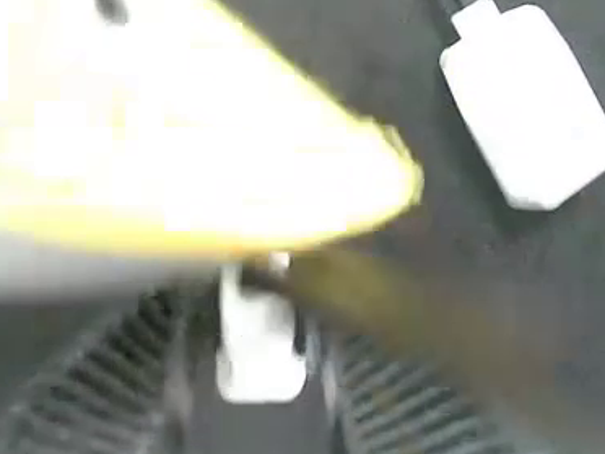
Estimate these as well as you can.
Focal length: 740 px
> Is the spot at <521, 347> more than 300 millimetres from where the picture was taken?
No
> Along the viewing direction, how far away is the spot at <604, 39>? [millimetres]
227 millimetres
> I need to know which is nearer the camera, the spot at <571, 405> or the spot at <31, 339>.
The spot at <31, 339>
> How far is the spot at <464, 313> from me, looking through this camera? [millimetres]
218 millimetres
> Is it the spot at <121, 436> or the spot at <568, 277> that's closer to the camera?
The spot at <121, 436>
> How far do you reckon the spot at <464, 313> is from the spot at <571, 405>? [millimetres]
44 millimetres
